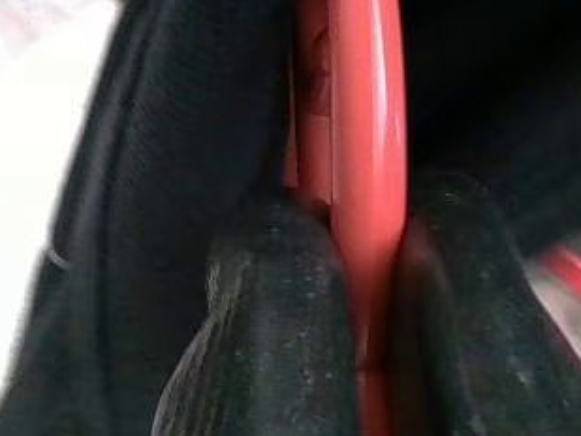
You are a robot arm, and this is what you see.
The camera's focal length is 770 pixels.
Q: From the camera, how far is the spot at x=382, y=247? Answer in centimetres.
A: Estimated at 8.2 cm.
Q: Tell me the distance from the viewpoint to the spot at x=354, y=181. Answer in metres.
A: Around 0.083 m.
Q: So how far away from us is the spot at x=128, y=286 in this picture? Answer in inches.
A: Estimated at 5.0 in.
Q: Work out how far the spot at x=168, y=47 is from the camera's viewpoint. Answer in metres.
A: About 0.104 m from the camera.
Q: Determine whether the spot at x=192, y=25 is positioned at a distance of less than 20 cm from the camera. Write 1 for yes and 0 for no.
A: 1
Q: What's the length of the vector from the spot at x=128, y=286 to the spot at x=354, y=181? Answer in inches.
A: Somewhere around 2.3 in.
